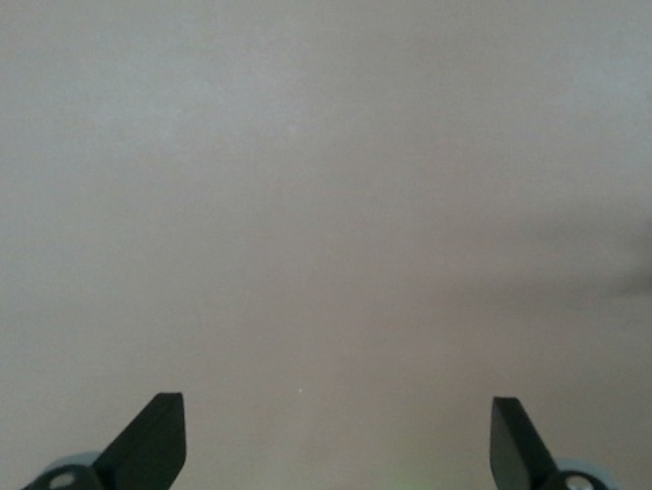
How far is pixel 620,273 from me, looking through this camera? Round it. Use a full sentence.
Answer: Along the camera's viewing axis, pixel 620,273 is 61 cm out.
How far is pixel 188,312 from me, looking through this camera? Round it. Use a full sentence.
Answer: Along the camera's viewing axis, pixel 188,312 is 68 cm out.
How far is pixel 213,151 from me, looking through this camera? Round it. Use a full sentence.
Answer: Along the camera's viewing axis, pixel 213,151 is 64 cm out.
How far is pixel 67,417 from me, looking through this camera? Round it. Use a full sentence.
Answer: Along the camera's viewing axis, pixel 67,417 is 73 cm out.
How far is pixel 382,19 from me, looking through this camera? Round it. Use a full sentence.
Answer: Along the camera's viewing axis, pixel 382,19 is 59 cm out.
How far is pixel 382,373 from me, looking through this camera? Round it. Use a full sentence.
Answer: Along the camera's viewing axis, pixel 382,373 is 67 cm out.
